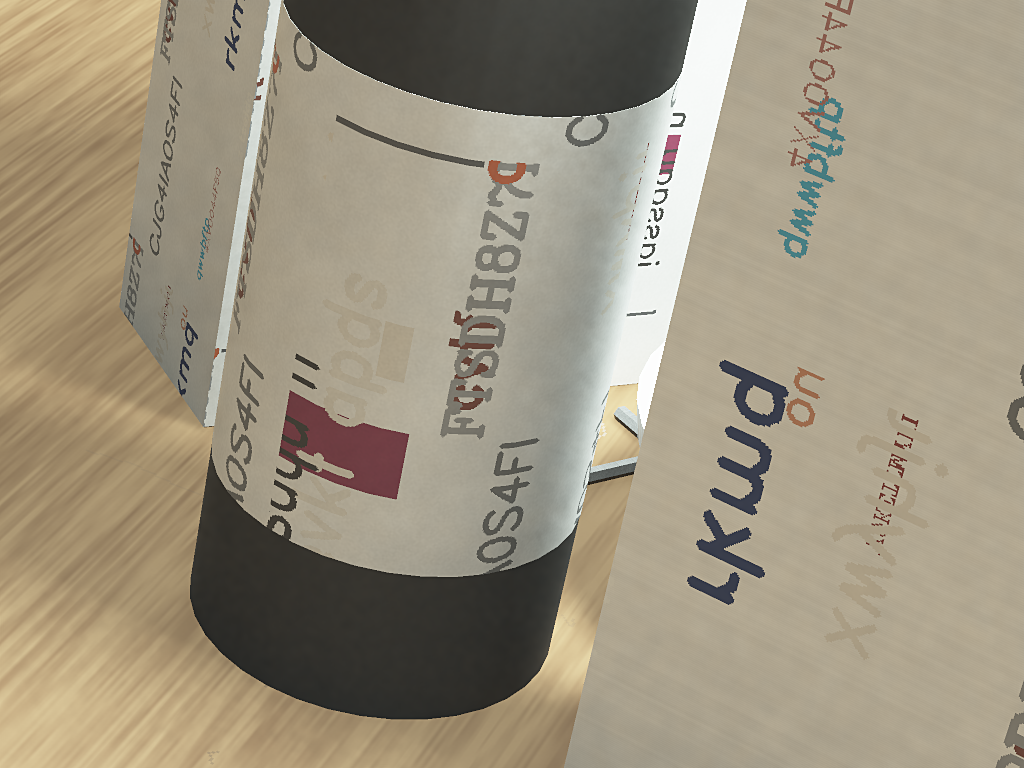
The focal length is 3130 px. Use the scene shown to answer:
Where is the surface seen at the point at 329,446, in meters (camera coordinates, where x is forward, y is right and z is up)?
(0.684, -0.040, -0.014)

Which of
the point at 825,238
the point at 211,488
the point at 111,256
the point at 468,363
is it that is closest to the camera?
the point at 825,238

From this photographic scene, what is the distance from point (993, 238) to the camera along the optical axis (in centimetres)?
58.9

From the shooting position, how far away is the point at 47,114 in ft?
3.113

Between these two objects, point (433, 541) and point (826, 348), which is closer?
point (826, 348)

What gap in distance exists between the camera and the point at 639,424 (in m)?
0.762

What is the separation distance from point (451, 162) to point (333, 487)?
85 millimetres

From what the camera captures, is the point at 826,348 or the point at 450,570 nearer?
the point at 826,348

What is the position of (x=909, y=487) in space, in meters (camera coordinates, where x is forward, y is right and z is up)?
(0.618, 0.079, -0.020)

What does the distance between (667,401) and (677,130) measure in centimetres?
20.1

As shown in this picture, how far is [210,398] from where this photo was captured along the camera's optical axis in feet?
2.642

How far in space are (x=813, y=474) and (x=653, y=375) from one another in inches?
5.99

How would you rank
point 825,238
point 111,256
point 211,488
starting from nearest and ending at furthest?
1. point 825,238
2. point 211,488
3. point 111,256

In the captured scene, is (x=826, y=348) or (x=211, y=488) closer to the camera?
(x=826, y=348)

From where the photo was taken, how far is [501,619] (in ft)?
2.341

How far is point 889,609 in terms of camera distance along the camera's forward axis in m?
0.631

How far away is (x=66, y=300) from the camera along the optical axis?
854mm

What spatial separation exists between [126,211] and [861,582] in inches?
13.40

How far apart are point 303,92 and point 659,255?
0.690ft

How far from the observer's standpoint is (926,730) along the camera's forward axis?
0.636 metres

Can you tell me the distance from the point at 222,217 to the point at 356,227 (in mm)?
134

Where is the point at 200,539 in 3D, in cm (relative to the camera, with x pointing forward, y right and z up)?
(73.4, -7.3, -3.6)

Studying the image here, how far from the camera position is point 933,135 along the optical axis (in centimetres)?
58.8
